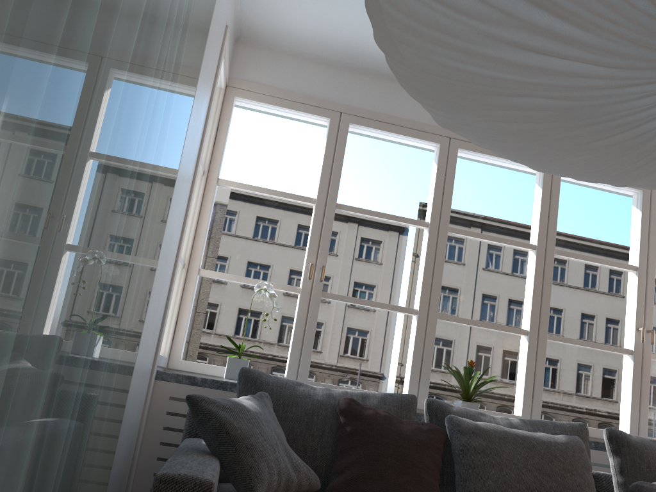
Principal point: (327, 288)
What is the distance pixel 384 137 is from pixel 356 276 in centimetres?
2298

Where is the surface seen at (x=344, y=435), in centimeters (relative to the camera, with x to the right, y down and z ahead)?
(7, 60, 231)

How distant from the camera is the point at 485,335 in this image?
51809 millimetres

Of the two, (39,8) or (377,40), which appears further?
(377,40)

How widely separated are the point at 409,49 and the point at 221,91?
2.28 metres

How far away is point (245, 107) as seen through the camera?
39.1 metres

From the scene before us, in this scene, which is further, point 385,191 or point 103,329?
point 385,191

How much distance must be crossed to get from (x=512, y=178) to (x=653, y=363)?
2867cm

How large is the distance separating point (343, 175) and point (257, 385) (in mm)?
27857

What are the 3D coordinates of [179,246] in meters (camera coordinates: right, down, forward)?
(-0.68, -0.19, 2.60)

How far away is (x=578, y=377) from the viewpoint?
157 feet

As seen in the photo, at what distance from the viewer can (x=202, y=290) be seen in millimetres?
59592

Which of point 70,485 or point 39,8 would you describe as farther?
point 70,485

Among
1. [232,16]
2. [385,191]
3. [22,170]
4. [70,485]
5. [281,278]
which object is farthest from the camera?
[281,278]

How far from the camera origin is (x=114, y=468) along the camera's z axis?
6.66 feet

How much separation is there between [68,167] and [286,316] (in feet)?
192

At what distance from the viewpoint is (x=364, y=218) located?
59267mm

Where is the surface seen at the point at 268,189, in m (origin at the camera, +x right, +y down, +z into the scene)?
(-0.34, -0.57, 3.24)

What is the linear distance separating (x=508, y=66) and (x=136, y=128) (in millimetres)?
902

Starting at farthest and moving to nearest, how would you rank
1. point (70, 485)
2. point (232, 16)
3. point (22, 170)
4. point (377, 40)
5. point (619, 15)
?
point (232, 16) > point (70, 485) > point (377, 40) > point (619, 15) > point (22, 170)

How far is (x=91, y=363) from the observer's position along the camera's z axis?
1429 mm

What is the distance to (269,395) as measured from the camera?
7.91 ft

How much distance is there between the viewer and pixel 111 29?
1096 millimetres
